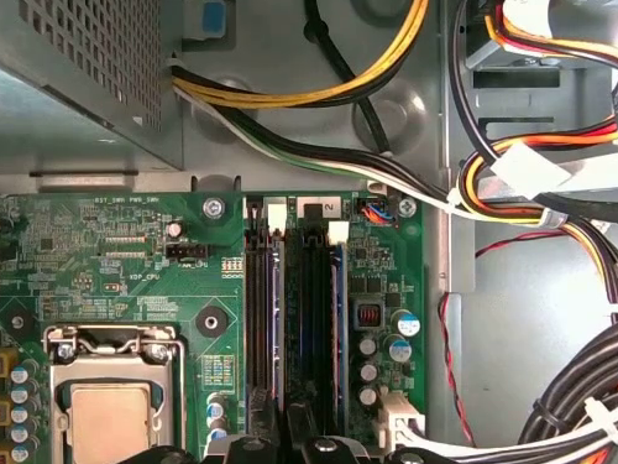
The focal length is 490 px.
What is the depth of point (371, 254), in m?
0.185
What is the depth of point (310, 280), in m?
0.172
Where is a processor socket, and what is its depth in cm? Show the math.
Position in the image: (114, 423)
Endpoints: (51, 408), (183, 400)
Apparent size = sqrt((183 - 51)^2 + (408 - 400)^2) = 132 px
True size: about 4.9 cm
Distance = focal length * true size / apparent size = 490 * 4.9 / 132 = 18.2 cm
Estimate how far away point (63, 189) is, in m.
0.191
